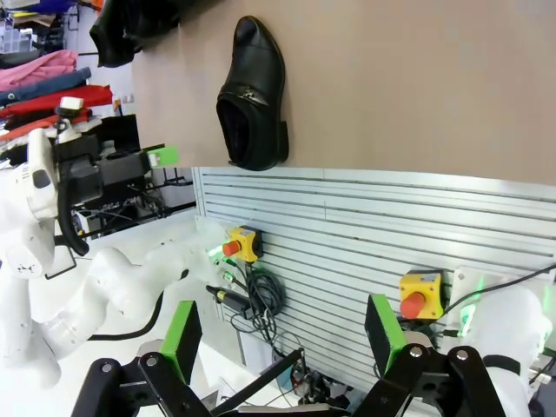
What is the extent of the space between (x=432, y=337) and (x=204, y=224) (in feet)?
2.414

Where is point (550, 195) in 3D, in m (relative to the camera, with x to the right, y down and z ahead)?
(0.425, -0.031, 0.359)

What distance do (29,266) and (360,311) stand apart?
25.99 inches

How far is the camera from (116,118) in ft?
6.108

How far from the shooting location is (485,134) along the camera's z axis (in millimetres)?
312

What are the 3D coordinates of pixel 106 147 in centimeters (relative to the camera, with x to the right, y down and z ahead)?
(-105.4, -41.7, 173.1)

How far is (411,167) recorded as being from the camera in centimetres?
39.4

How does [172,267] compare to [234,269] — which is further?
[234,269]

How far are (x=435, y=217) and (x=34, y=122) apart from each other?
199.4cm

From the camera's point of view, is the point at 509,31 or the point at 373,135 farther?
the point at 373,135

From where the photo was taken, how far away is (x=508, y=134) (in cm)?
29.1

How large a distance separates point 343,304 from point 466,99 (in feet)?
1.782

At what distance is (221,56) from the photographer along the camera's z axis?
0.580 metres

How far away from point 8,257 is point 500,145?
660 millimetres

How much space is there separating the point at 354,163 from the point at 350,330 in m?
0.455

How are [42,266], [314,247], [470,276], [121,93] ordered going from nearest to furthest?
[42,266] → [470,276] → [314,247] → [121,93]

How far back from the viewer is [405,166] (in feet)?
1.310

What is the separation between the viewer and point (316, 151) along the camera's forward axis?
0.495m

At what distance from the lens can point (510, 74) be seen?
266 mm

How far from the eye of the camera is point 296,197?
28.93 inches

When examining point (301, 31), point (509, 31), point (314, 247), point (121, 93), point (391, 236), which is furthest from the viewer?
point (121, 93)

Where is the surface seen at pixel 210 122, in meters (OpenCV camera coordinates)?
(-0.144, -0.200, 0.660)

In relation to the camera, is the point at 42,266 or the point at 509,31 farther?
the point at 42,266
